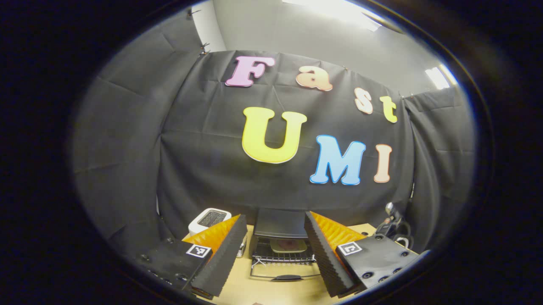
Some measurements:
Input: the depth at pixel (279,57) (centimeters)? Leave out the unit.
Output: 78.0
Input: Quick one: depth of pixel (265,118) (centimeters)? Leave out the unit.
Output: 74.6
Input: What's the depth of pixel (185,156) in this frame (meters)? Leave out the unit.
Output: 0.668
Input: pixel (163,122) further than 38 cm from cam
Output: Yes.
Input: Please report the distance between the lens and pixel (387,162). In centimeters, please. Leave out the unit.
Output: 74.2
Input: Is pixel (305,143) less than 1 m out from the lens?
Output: Yes.
